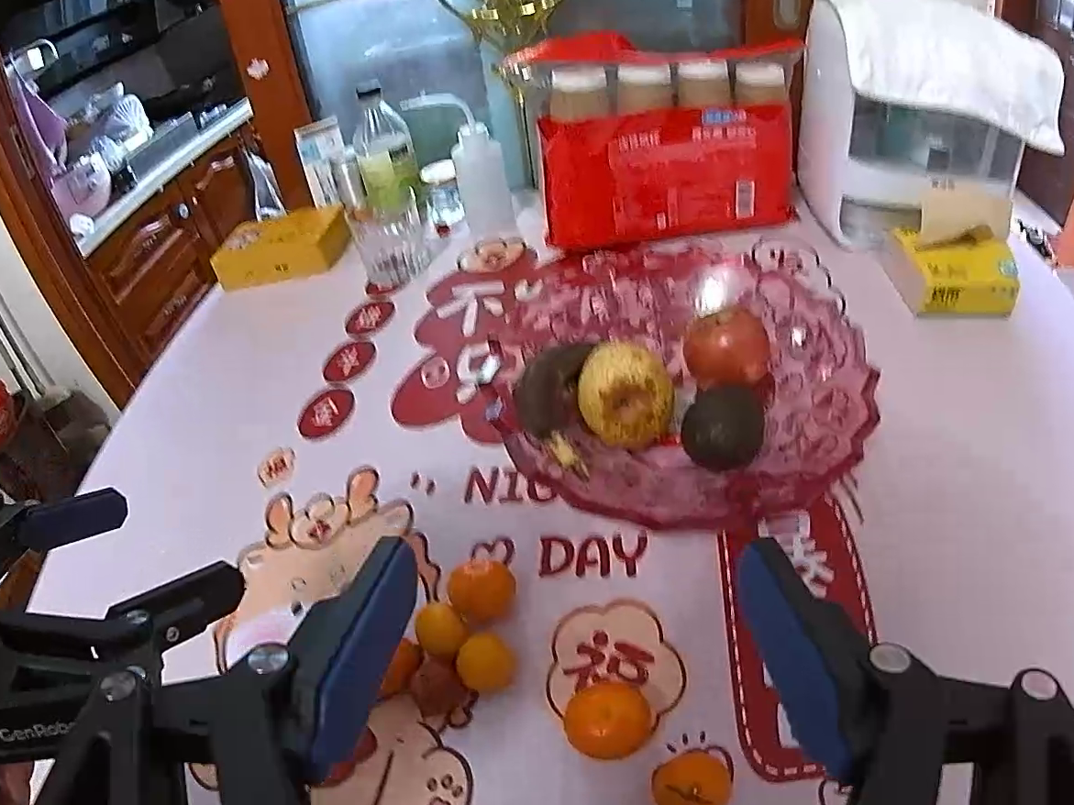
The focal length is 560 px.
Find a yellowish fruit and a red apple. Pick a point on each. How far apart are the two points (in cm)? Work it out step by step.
Yellowish fruit: pixel (623, 391), depth ≈ 36.7 cm
Red apple: pixel (725, 347), depth ≈ 39.6 cm
Gap across the image ≈ 8.4 cm
Depth gap = 39.6 - 36.7 = 2.9 cm
Distance = √(gap across the image² + depth gap²) = √(8.4² + 2.9²) = 8.9 cm
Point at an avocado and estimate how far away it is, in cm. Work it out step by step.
Position in the image: (725, 416)
Edges: (722, 385), (722, 471)
Apparent size = 471 - 385 = 86 px
Physical size ≈ 5.7 cm
Distance from the camera = focal length · physical size / apparent size = 560 · 5.7 / 86 = 37.1 cm
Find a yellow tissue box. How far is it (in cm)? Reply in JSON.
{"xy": [302, 243], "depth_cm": 61.2}
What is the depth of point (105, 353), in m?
1.005
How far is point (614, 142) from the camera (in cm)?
51.5
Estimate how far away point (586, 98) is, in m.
0.491
